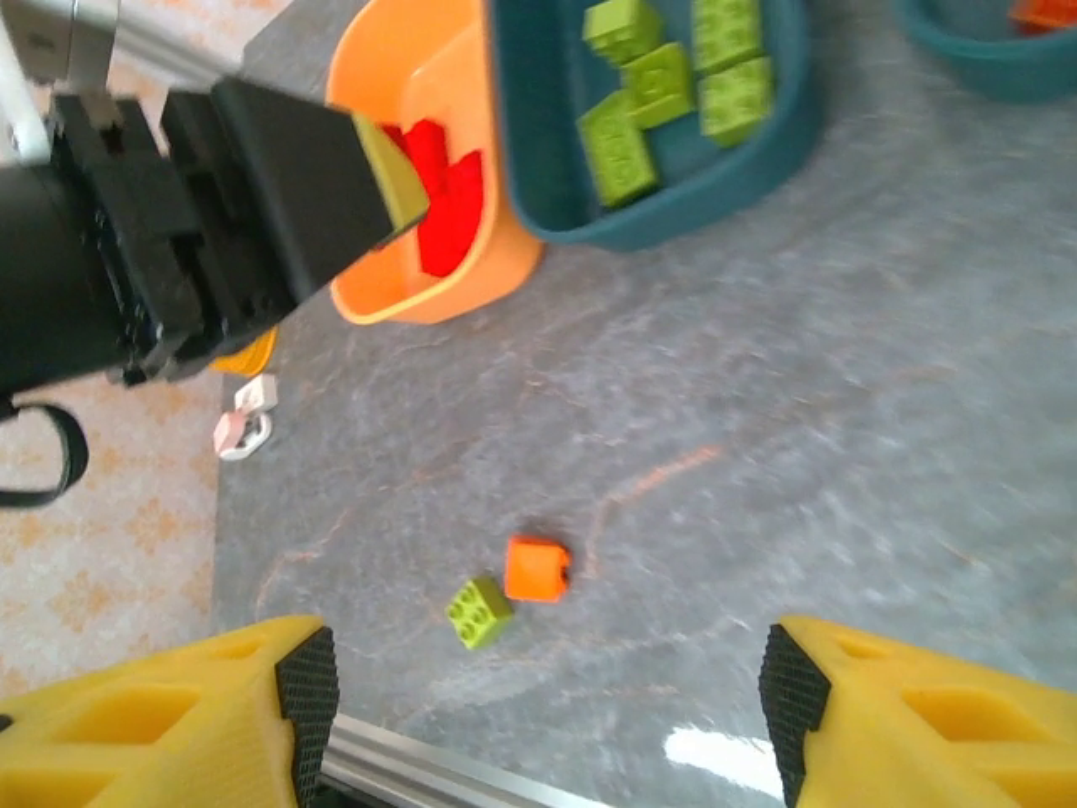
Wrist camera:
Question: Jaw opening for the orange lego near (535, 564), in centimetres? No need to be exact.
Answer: Just about 4 cm.

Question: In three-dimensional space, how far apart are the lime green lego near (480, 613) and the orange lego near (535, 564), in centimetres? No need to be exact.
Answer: ~5 cm

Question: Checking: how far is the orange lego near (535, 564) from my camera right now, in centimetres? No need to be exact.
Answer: Roughly 38 cm from the viewpoint.

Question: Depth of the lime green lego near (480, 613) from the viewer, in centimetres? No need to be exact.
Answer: Roughly 40 cm.

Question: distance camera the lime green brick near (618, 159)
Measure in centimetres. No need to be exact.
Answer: It's roughly 38 cm from the lens.

